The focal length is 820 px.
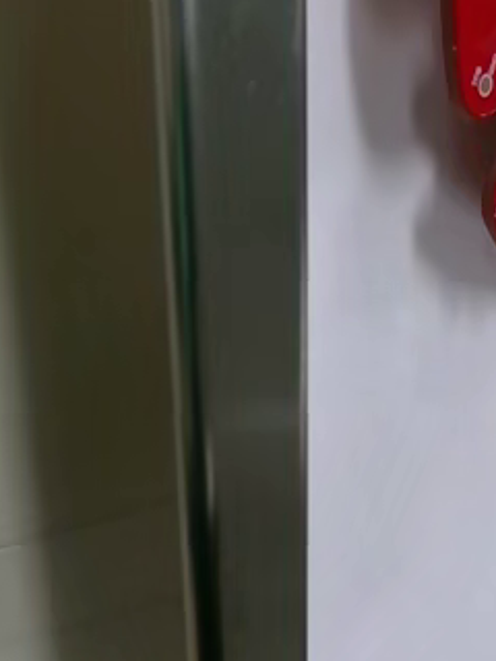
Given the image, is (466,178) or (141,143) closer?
(141,143)

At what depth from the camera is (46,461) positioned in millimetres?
103

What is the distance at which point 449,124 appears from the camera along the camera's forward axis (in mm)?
122

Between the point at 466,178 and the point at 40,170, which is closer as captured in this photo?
the point at 40,170

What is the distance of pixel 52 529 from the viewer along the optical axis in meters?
0.105

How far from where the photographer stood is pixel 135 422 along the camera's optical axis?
0.108 m

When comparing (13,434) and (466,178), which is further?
(466,178)

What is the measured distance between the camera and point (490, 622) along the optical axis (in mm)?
150

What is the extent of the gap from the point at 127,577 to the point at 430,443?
5.5 centimetres

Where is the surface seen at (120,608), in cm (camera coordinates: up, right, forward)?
(-3.9, -1.8, 11.2)

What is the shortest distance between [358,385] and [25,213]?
2.17 inches

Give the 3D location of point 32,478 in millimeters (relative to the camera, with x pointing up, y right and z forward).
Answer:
(-19, -27, 103)

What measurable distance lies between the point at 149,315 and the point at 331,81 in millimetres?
39

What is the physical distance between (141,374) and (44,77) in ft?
0.122

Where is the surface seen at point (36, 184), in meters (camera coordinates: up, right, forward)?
(0.017, -0.024, 0.097)

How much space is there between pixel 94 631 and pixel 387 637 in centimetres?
5.5

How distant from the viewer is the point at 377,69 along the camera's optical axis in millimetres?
114

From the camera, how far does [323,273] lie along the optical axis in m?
0.117

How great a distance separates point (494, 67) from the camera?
10.7 cm

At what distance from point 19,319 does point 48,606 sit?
3.9 cm

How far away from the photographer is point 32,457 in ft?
0.336
